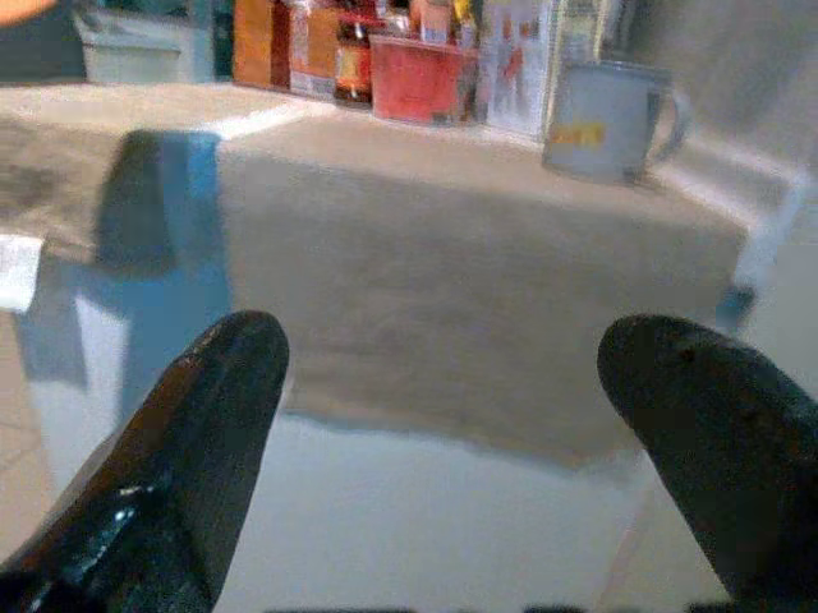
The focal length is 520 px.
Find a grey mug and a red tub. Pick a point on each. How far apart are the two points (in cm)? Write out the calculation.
Grey mug: pixel (606, 116), depth ≈ 33.6 cm
Red tub: pixel (416, 77), depth ≈ 51.2 cm
Offset in the image plane ≈ 16.0 cm
Depth offset = 51.2 - 33.6 = 17.6 cm
Distance = √(offset in the image plane² + depth offset²) = √(16.0² + 17.6²) = 23.8 cm
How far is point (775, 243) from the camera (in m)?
0.272
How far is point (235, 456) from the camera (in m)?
0.076
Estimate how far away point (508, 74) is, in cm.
56.6
